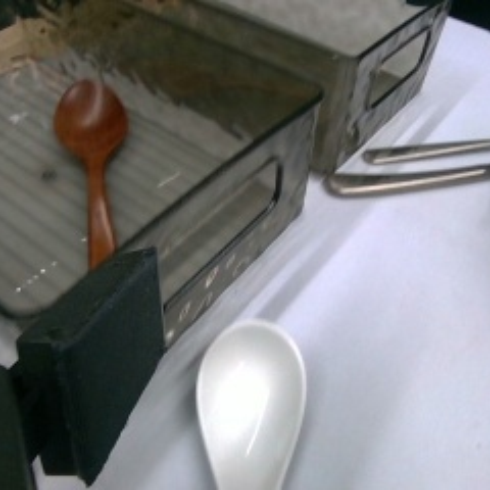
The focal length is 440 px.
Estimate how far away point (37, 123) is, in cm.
28.1
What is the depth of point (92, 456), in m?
0.068
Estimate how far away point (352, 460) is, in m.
0.173
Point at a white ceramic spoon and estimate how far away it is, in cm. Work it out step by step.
Pixel: (250, 403)
Edge pixels: (197, 404), (305, 404)
Size in pixels = 305 − 197 = 108 px
Real size ≈ 4.1 cm
Depth = focal length × real size / size in pixels = 440 × 4.1 / 108 = 16.7 cm
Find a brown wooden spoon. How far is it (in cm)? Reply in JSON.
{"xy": [94, 154], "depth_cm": 25.2}
